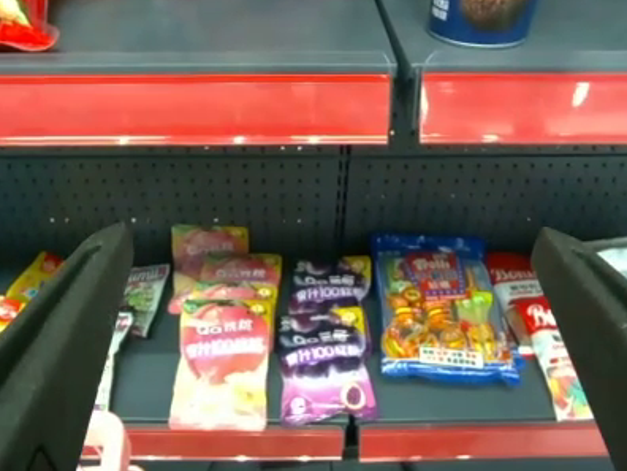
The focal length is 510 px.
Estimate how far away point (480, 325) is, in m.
0.63
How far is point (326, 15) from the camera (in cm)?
36.1
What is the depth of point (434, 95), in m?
0.30
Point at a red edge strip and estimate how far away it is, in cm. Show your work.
Position in the image: (482, 108)
Opposite edges: (611, 75), (611, 143)
Span in the image = 143 - 75 = 68 px
Actual span ≈ 3.9 cm
Distance from the camera = focal length · actual span / span in the image = 510 · 3.9 / 68 = 29.2 cm
